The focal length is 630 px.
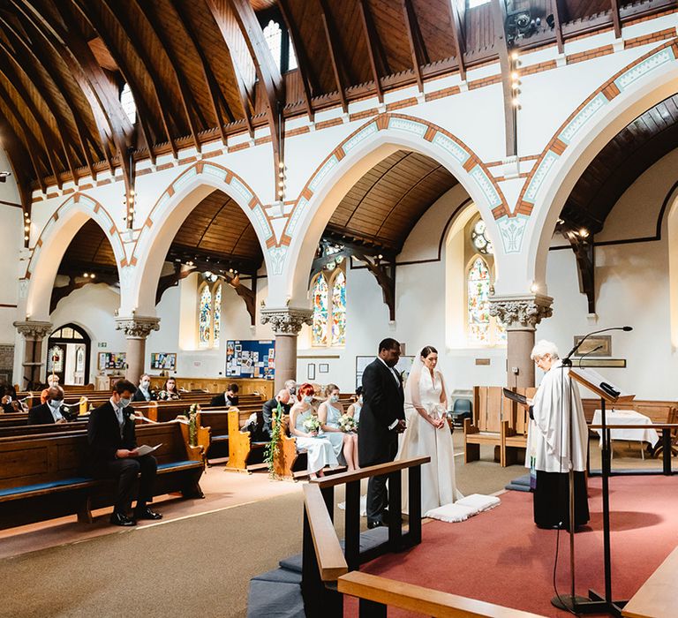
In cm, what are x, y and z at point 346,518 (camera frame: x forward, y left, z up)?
(390, -5, -129)

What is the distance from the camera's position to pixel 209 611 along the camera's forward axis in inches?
146

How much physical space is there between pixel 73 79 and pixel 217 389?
947cm

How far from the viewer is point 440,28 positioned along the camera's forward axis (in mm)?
10031

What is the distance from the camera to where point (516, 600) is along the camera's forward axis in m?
3.43

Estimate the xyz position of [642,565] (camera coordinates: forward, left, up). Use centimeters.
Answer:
(390, -187, -158)

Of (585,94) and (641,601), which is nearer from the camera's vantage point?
(641,601)

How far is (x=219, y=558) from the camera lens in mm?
4750

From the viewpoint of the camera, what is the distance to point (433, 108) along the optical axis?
398 inches

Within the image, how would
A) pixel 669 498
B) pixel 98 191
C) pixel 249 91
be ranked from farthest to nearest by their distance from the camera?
pixel 98 191 → pixel 249 91 → pixel 669 498

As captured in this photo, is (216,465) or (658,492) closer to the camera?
(658,492)

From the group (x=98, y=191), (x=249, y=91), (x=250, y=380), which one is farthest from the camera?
(x=250, y=380)

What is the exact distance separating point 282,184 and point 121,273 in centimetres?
488

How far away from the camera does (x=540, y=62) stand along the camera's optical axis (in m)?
9.12

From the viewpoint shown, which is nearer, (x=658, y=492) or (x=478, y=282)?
(x=658, y=492)

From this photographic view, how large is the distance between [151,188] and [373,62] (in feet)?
20.1

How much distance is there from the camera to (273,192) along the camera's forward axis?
38.9ft

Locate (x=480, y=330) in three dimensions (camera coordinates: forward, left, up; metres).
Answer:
(15.70, -3.51, -0.54)

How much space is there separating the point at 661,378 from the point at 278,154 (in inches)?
349

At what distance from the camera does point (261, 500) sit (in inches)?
272

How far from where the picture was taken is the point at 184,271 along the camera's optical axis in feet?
58.9

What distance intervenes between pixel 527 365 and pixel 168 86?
9.27 metres

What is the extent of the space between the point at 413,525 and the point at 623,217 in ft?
37.2
